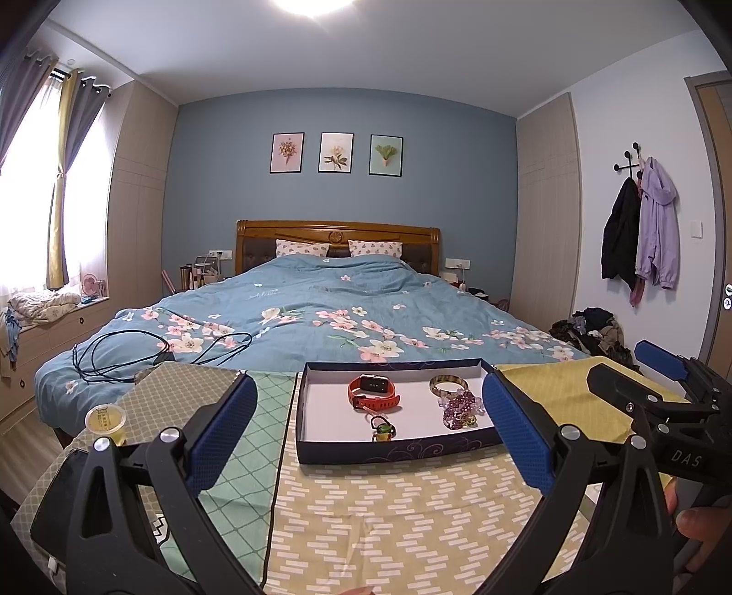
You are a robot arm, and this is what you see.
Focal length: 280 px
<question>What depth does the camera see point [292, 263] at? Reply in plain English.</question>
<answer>Approximately 2.0 m.</answer>
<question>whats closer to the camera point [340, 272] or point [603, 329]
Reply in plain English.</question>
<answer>Should be point [603, 329].</answer>
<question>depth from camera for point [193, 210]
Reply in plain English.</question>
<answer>Roughly 2.3 m from the viewpoint.</answer>
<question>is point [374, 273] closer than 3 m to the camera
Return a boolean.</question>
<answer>True</answer>
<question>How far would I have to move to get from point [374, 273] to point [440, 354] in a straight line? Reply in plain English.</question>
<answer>Somewhere around 1.3 m.</answer>
